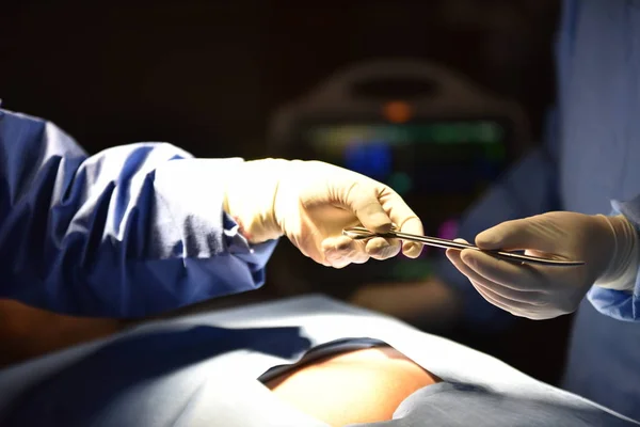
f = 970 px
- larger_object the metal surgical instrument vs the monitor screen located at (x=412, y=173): the monitor screen
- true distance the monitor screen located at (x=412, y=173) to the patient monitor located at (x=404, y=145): 0.05 m
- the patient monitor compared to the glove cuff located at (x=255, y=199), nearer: the glove cuff
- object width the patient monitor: 0.31 m
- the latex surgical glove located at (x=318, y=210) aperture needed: 0.09 m
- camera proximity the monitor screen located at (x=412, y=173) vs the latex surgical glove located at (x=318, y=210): the latex surgical glove
